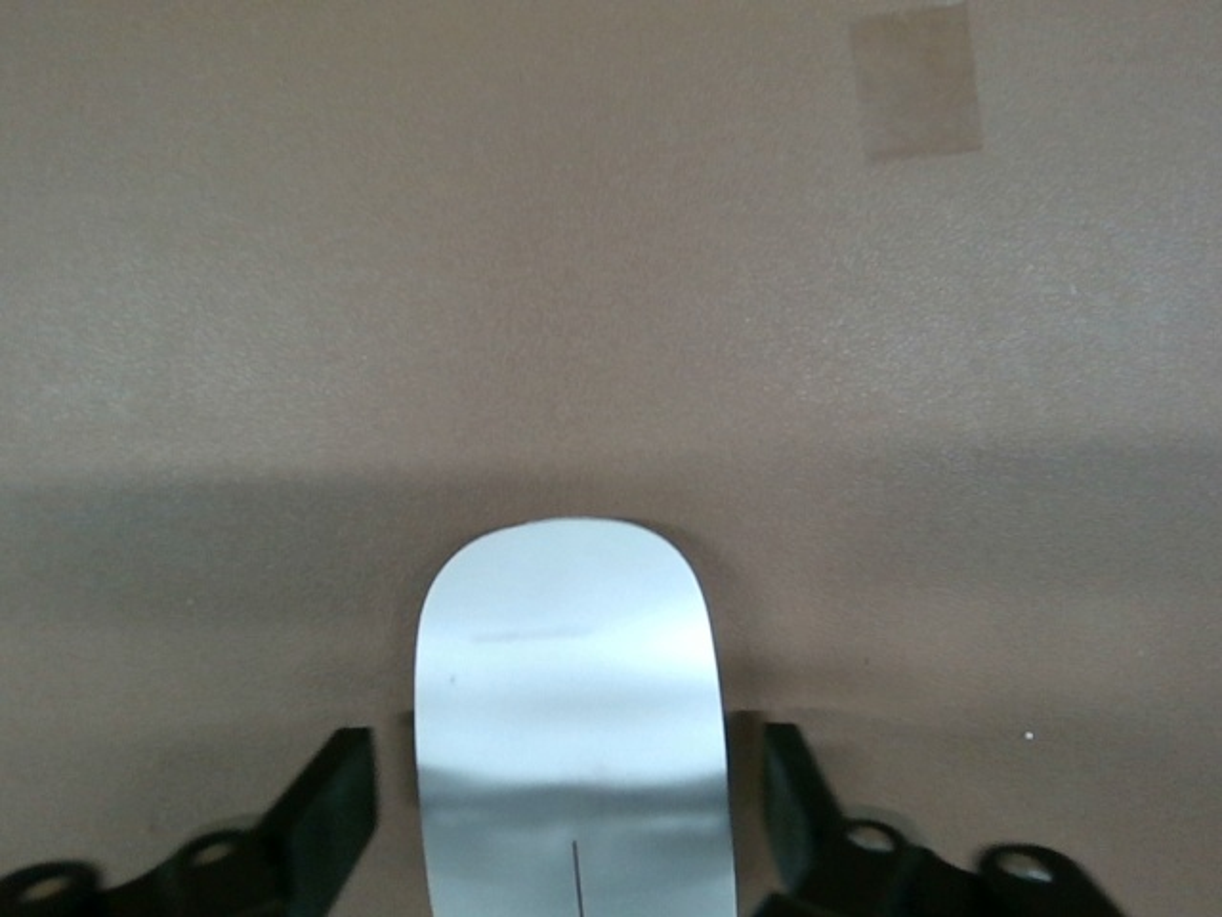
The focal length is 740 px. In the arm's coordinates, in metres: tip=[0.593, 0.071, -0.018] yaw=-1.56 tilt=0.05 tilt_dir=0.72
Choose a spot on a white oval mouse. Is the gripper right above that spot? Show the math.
White oval mouse: pixel (569, 669)
Going straight down, the gripper lands at: (570, 746)
Offset right in the picture ≈ 0.003 m
Offset up in the picture ≈ 0.025 m
Picture right, in the arm's axes = (cos(yaw), sin(yaw)) = (cos(-1.56), sin(-1.56)) = (0.011, -1.000)
Picture up, in the arm's axes = (-sin(yaw), cos(yaw)) = (1.000, 0.011)
Move = offset right × picture right + offset up × picture up = 0.003 × (0.011, -1.000) + 0.025 × (1.000, 0.011) = (0.025, -0.003) m
Goal = tip + move = (0.593, 0.071) + (0.025, -0.003) = (0.618, 0.068) m
Distance to move = √(0.025² + (-0.003)²) = 0.025 m
Lined up (within 0.02 m)? 0.025 ≥ 0.02, so no
